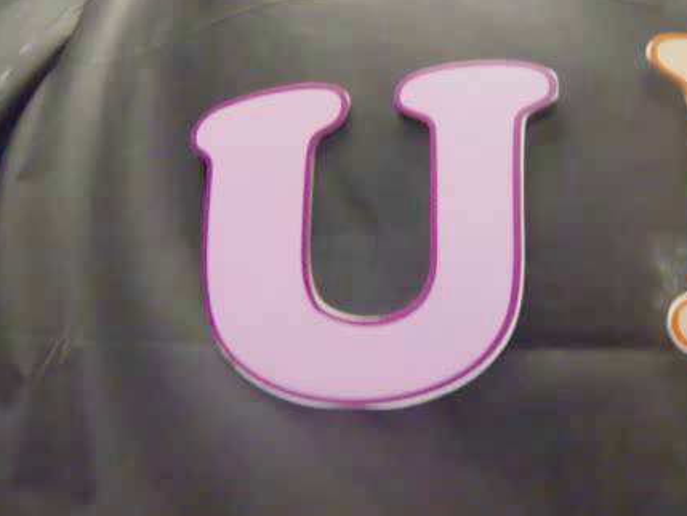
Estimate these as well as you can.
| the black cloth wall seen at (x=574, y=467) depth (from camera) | 329 millimetres. |
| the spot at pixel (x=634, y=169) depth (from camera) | 361 millimetres. |
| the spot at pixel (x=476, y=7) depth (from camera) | 434 millimetres. |
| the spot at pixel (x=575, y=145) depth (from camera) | 378 millimetres. |
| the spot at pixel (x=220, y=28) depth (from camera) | 506 millimetres. |
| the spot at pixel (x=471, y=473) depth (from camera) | 351 millimetres. |
